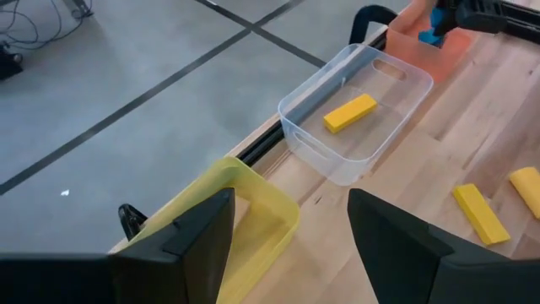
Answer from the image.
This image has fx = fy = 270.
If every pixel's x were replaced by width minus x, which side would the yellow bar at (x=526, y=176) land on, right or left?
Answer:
left
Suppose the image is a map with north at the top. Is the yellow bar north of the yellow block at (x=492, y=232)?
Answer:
yes
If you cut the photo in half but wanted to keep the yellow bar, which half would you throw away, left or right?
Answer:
left
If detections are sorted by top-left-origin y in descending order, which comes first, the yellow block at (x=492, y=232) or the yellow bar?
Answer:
the yellow block
